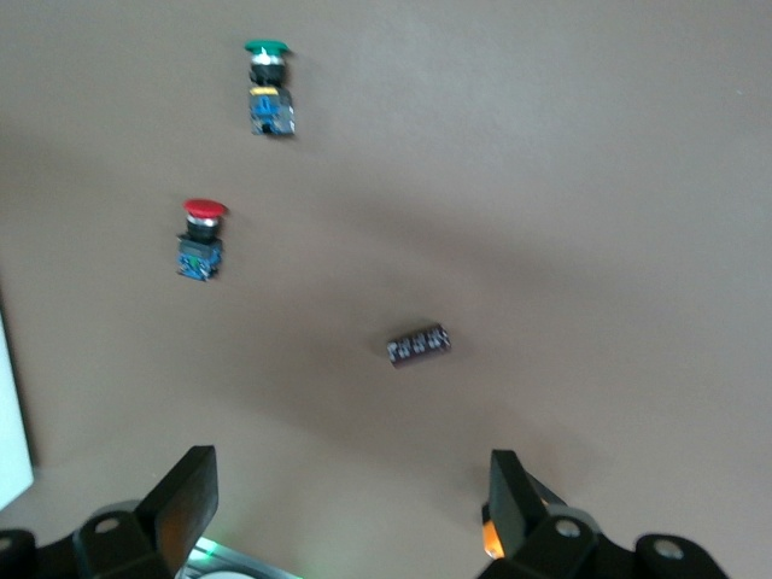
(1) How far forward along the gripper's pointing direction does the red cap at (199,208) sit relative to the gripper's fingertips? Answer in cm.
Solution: Roughly 31.1 cm.
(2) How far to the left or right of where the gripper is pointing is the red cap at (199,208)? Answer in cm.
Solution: That's 17.3 cm left.
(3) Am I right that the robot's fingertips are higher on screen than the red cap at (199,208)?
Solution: No.
